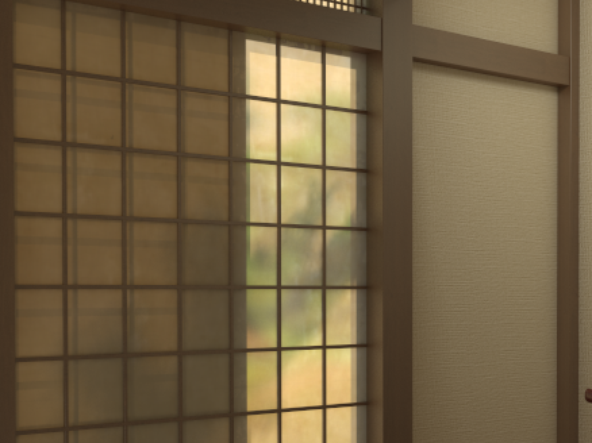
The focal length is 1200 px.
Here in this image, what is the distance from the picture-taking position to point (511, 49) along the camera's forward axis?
5825 millimetres

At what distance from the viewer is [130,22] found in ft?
14.5

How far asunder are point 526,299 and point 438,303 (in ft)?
2.15

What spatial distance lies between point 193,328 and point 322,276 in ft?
2.35

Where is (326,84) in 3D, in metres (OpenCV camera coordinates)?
(0.12, -0.57, 5.09)

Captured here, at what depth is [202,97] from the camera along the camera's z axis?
4.62m

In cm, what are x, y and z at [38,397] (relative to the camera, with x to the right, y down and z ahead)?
(-89, 61, 405)

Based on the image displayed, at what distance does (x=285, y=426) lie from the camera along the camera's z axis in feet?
15.9

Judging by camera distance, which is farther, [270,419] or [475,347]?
[475,347]

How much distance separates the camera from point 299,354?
491cm

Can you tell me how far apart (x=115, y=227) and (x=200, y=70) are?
73 centimetres

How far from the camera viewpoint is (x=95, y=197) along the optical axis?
426 centimetres

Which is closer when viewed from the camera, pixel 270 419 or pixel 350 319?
pixel 270 419

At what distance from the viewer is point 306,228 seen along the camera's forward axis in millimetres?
4969

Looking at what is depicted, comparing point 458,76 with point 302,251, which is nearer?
point 302,251

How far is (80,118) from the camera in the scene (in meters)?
4.23

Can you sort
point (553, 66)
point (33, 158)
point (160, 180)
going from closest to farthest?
point (33, 158), point (160, 180), point (553, 66)

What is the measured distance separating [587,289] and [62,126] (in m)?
3.03

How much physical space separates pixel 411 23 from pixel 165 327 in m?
1.81

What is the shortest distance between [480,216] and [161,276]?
188 cm

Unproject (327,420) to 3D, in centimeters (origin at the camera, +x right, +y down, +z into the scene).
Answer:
(13, 83, 500)

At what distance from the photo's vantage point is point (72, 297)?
4164mm

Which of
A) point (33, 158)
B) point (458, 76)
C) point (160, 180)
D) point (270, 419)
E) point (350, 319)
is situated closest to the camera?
point (33, 158)
